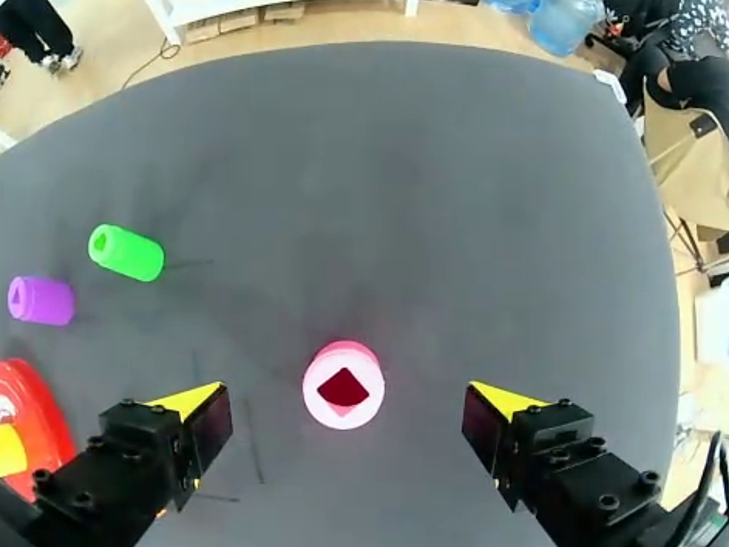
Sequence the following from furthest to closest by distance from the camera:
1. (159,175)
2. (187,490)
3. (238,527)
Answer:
(159,175), (238,527), (187,490)

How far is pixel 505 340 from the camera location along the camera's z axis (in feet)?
0.632

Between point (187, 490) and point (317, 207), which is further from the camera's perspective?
point (317, 207)

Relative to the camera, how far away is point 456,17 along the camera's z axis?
108.8 cm

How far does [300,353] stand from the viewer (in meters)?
0.188

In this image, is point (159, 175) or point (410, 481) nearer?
point (410, 481)

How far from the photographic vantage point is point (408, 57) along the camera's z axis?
0.227 meters

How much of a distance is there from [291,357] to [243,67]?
23.3cm

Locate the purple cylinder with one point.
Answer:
(40,298)

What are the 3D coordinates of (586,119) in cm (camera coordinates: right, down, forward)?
(20.8, -14.3, 22.8)

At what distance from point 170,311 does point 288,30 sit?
1.367 metres

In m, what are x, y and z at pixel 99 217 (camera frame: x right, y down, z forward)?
(-0.212, -0.046, 0.196)

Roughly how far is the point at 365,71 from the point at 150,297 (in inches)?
9.11

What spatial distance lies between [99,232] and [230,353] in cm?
11.0

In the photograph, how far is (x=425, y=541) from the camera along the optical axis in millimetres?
167

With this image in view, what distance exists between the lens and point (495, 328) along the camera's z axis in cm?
19.4

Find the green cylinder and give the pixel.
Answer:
(125,254)

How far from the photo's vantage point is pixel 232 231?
0.650ft

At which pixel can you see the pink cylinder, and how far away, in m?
(346, 383), 0.130 m

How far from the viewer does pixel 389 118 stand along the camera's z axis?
21.6 centimetres
